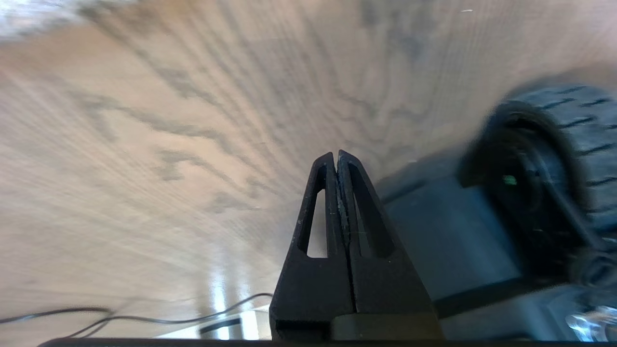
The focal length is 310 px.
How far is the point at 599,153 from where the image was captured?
0.749 ft

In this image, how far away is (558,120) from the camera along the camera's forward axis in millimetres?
234

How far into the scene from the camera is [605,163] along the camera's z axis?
0.752ft

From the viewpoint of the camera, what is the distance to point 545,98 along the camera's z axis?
24.5 cm

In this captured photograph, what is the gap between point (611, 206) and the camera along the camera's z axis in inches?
8.89

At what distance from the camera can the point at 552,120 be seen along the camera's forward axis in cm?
23.6

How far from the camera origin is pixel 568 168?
0.773ft

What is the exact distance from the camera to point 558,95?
243 mm

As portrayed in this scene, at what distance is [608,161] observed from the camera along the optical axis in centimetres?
22.9
